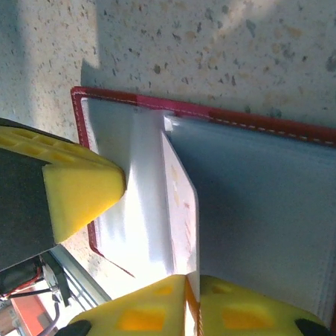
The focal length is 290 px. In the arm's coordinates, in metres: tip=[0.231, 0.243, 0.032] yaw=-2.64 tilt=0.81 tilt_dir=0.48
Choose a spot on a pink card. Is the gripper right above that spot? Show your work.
Pink card: pixel (180, 200)
Where the gripper would land: (229, 261)
Gap right in the image ≈ -0.014 m
Gap up in the image ≈ 0.024 m
Image right, in the arm's axes = (cos(yaw), sin(yaw)) = (cos(-2.64), sin(-2.64)) = (-0.877, -0.481)
Image up, in the arm's axes = (-sin(yaw), cos(yaw)) = (0.481, -0.877)
Move = gap right × image right + gap up × image up = -0.014 × (-0.877, -0.481) + 0.024 × (0.481, -0.877) = (0.024, -0.014) m
New position = tip + move = (0.231, 0.243) + (0.024, -0.014) = (0.255, 0.229) m
Length of the move = √(0.024² + (-0.014)²) = 0.028 m
Lined up (within 0.02 m)? 0.028 ≥ 0.02, so no
